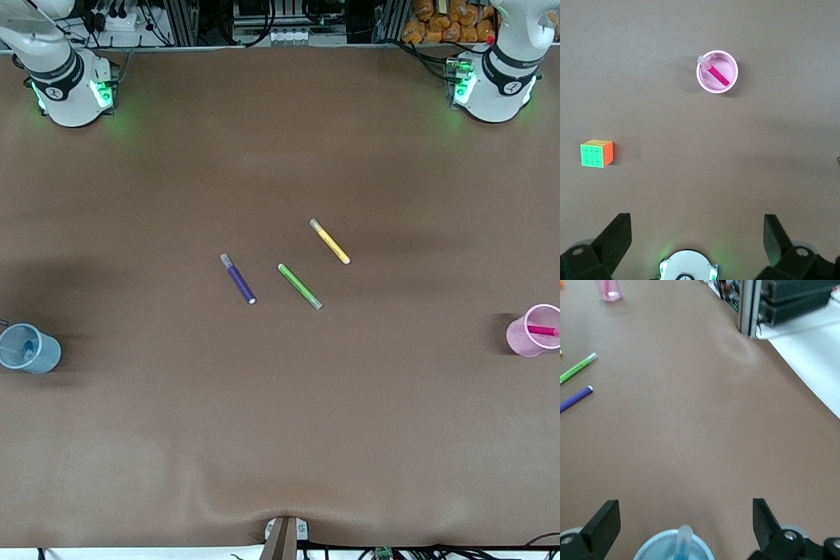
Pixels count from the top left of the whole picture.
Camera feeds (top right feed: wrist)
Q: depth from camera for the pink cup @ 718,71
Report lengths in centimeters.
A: ~51.5 cm
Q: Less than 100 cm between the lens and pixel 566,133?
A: Yes
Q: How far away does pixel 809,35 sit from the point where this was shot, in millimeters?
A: ~529 mm
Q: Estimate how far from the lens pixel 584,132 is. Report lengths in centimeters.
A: ~64.8 cm
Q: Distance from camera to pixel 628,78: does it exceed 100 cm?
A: No
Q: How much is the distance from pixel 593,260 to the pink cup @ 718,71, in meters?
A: ~0.474 m
